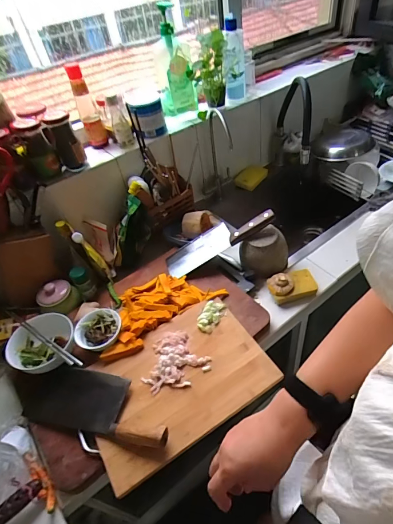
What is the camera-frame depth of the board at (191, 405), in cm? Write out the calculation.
Opposite edges: (102, 463), (260, 346)
Physical size across the line of sight: about 38.2 cm
Size in pixels = sqrt((260 - 102)^2 + (463 - 346)^2) = 197 px
Focal length: about 330 px
Depth = focal length * physical size / size in pixels = 330 * 38.2 / 197 = 64.0 cm
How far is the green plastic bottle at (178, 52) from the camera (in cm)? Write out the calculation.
Opposite edges: (163, 0), (181, 113)
Physical size across the line of sight: about 30.3 cm
Size in pixels = sqrt((181 - 163)^2 + (113 - 0)^2) = 114 px
Depth = focal length * physical size / size in pixels = 330 * 30.3 / 114 = 87.7 cm
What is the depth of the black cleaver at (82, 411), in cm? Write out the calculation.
Opposite edges: (17, 395), (167, 428)
Physical size across the line of sight: about 28.0 cm
Size in pixels = sqrt((167 - 17)^2 + (428 - 395)^2) = 154 px
Depth = focal length * physical size / size in pixels = 330 * 28.0 / 154 = 60.0 cm
